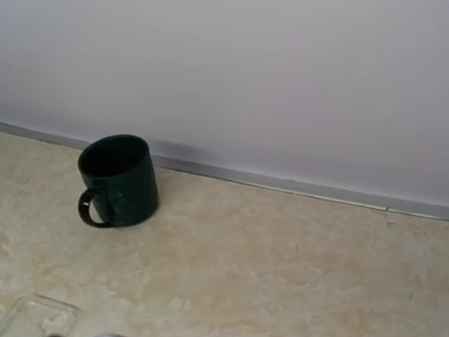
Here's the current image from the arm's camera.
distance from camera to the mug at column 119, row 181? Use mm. Around 513 mm.
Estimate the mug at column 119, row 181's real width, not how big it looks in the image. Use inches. Probably around 3.4 in.
